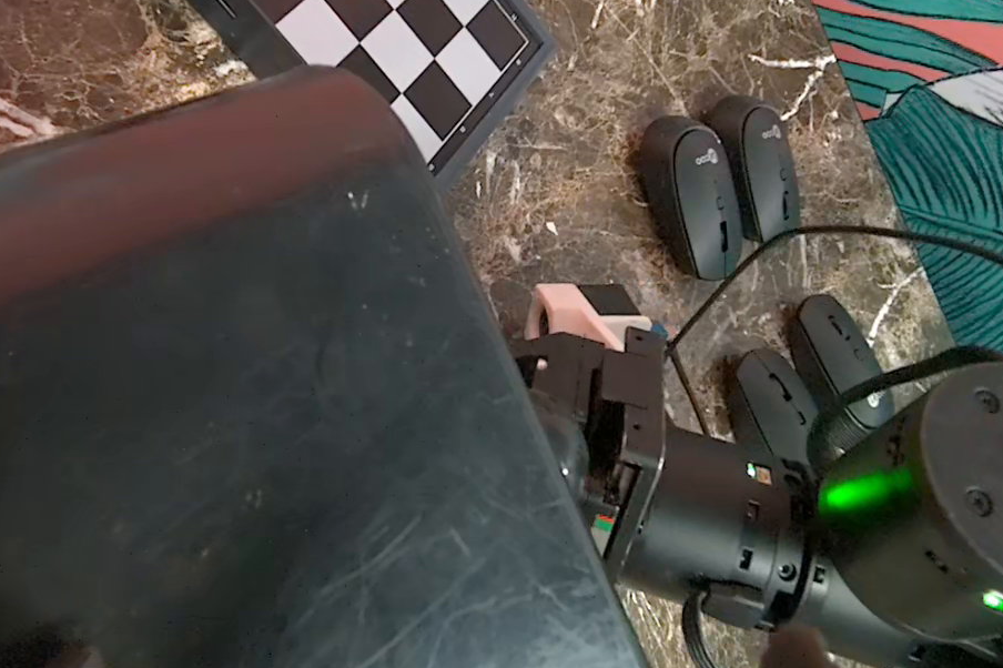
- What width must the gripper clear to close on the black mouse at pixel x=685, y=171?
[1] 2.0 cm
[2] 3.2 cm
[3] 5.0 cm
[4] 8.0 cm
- [3] 5.0 cm
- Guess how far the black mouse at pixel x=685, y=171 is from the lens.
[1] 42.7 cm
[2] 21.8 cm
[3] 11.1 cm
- [1] 42.7 cm
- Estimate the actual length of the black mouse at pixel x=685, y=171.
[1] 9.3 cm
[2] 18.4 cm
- [1] 9.3 cm
